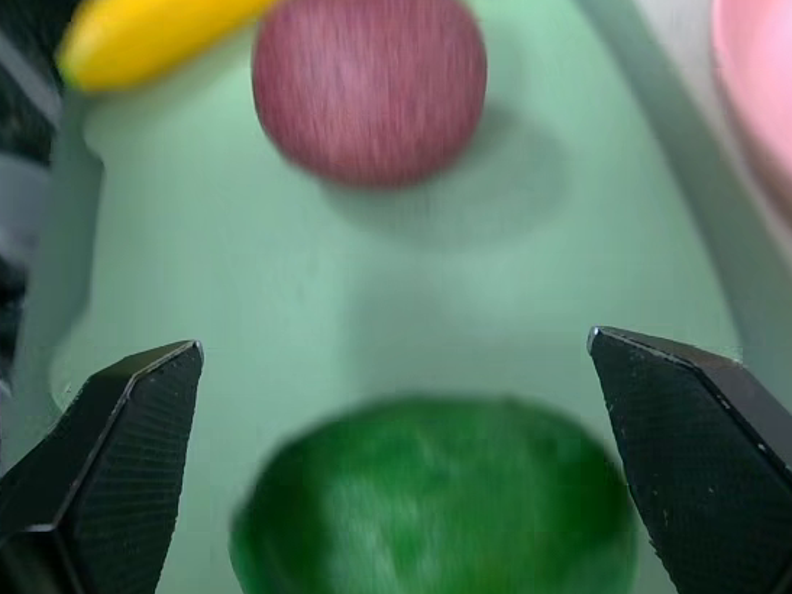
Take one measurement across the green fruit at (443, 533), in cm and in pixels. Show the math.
True size ≈ 6.6 cm
Endpoints: (230, 533), (636, 533)
Size in the image = 636 - 230 = 406 px
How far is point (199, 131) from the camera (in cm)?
20.3
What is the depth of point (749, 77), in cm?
16.8
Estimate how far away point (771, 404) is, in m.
0.07
